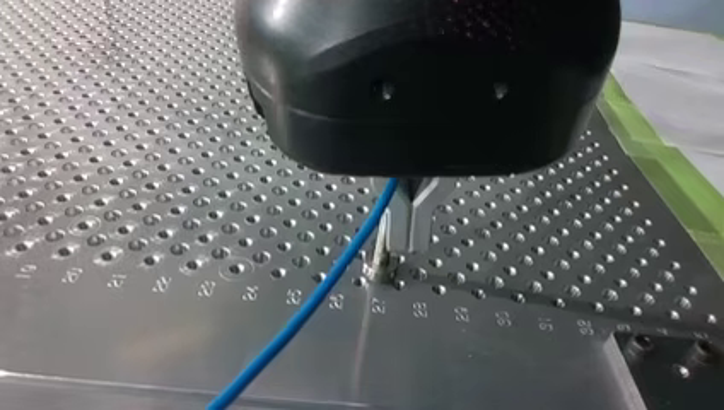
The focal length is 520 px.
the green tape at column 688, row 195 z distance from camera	0.363 meters
